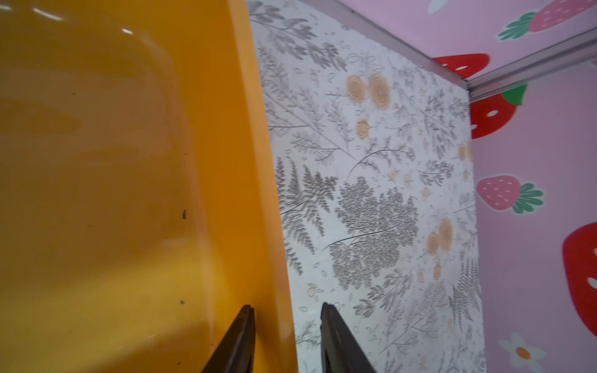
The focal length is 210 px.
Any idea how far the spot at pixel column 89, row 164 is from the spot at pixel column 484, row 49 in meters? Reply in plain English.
0.470 meters or so.

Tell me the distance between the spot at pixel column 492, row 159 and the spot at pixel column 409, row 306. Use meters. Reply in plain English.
Close to 0.375 meters.

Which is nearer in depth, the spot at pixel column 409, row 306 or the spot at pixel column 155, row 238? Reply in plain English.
The spot at pixel column 155, row 238 is the nearer one.

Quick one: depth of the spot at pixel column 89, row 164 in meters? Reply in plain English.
About 0.111 meters.

